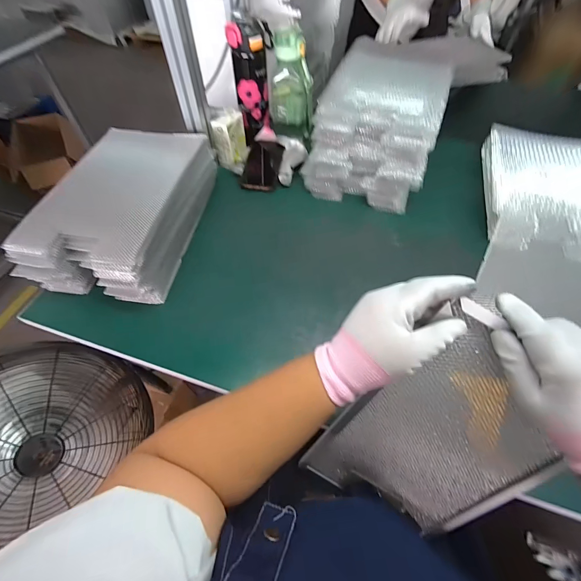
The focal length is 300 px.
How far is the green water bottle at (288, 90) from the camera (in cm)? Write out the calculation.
Opposite edges: (292, 23), (292, 137)
Physical span ≈ 26.1 cm
Span in pixels = 137 - 23 = 114 px
Depth = focal length * physical span / span in pixels = 300 * 26.1 / 114 = 68.7 cm
